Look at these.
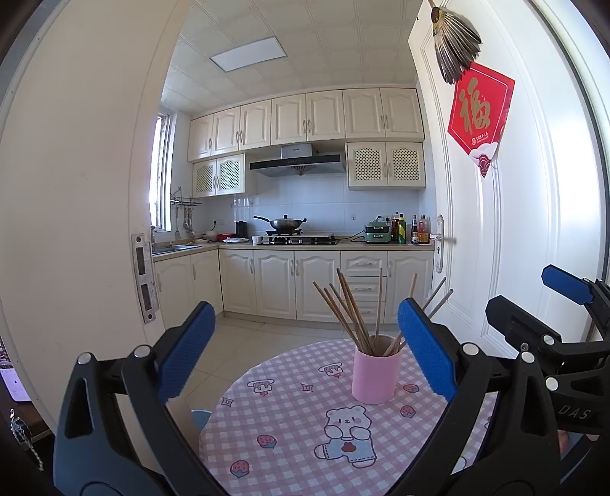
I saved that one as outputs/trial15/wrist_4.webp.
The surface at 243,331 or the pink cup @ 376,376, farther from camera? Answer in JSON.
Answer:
{"estimate": "surface at 243,331"}
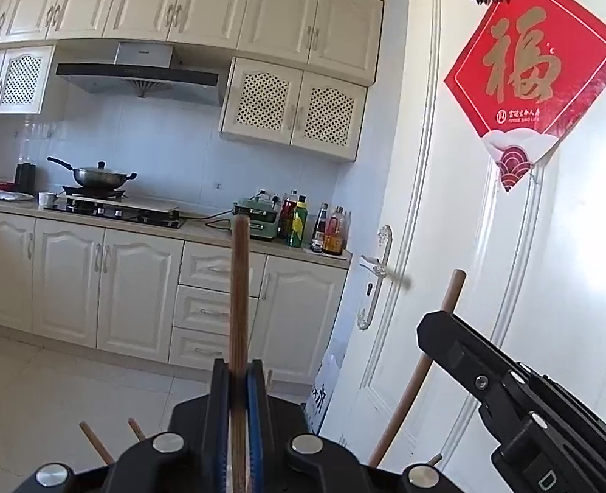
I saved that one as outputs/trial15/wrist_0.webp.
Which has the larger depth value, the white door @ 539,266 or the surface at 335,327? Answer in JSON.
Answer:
{"estimate": "surface at 335,327"}
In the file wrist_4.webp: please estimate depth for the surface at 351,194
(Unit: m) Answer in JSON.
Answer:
{"estimate_m": 2.41}
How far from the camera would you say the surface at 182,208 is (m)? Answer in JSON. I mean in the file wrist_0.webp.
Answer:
{"estimate_m": 2.17}
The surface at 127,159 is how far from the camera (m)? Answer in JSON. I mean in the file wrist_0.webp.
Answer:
{"estimate_m": 2.06}
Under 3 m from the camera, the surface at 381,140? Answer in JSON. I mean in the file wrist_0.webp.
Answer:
{"estimate": true}
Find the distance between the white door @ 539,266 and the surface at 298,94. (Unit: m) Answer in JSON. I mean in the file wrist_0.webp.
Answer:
{"estimate_m": 1.73}
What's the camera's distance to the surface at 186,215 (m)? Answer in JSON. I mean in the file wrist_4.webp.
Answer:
{"estimate_m": 2.49}
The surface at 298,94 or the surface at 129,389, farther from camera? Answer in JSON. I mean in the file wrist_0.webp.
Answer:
{"estimate": "surface at 298,94"}
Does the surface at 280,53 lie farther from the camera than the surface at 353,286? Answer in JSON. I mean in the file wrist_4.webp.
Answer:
{"estimate": false}
